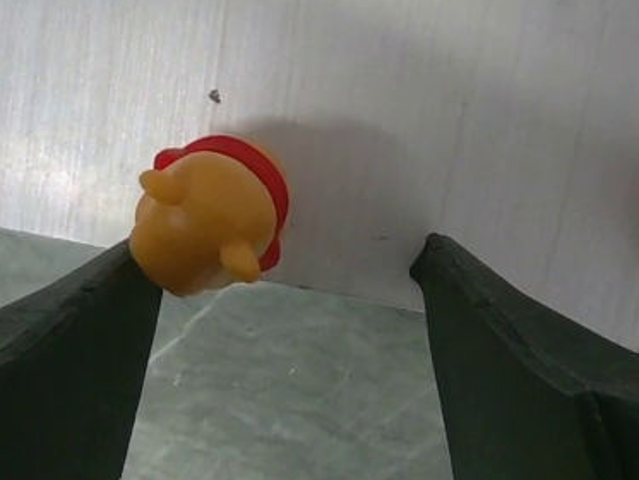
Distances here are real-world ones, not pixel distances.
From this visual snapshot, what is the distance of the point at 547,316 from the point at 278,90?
0.079 metres

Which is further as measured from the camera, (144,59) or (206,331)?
(206,331)

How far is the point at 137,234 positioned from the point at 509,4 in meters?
0.090

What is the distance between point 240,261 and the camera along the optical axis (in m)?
0.112

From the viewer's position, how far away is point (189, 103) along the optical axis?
0.495 ft

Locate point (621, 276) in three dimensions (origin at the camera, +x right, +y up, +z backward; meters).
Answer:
(0.066, -0.008, -0.150)

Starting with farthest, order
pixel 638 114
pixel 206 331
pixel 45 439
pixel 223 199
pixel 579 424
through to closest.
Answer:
pixel 206 331 → pixel 638 114 → pixel 223 199 → pixel 45 439 → pixel 579 424

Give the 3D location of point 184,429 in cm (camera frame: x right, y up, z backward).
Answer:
(-4.7, -6.5, -24.1)

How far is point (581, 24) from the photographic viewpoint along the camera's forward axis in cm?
13.9

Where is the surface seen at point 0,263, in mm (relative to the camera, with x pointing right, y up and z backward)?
(-111, -8, -234)

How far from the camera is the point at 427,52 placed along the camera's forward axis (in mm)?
143

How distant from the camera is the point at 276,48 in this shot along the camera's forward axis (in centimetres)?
14.6

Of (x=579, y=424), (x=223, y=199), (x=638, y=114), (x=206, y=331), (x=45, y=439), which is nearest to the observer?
(x=579, y=424)

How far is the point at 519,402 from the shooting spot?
8.4 cm

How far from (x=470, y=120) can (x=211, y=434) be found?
0.494 ft

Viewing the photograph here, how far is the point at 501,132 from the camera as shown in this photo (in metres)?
0.146

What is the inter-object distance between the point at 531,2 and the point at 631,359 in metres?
0.085

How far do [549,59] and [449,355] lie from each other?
6.7cm

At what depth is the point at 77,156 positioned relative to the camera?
0.156 metres

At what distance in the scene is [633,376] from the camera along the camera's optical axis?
2.95 inches

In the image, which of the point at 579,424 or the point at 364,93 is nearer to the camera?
the point at 579,424

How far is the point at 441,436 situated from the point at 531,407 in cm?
16.1

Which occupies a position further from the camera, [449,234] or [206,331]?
[206,331]
